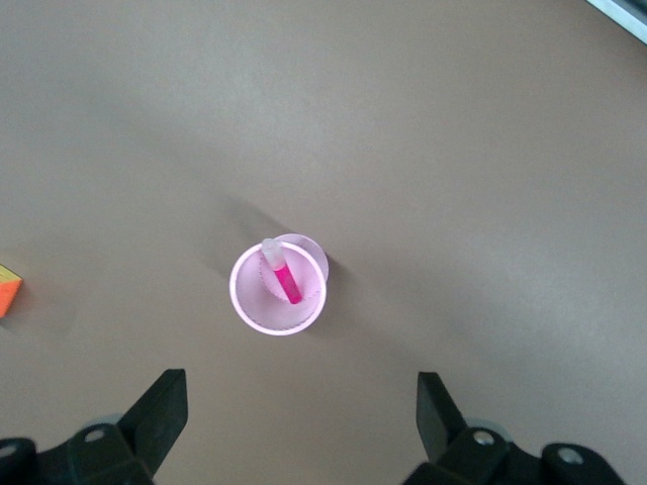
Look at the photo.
The along-axis distance from the fingertips to the translucent pink cup works out to 258mm.
For the TCP to aim directly at the pink marker, the required in-plane correction is 39mm left and 45mm up.
The translucent pink cup is positioned to the gripper's left.
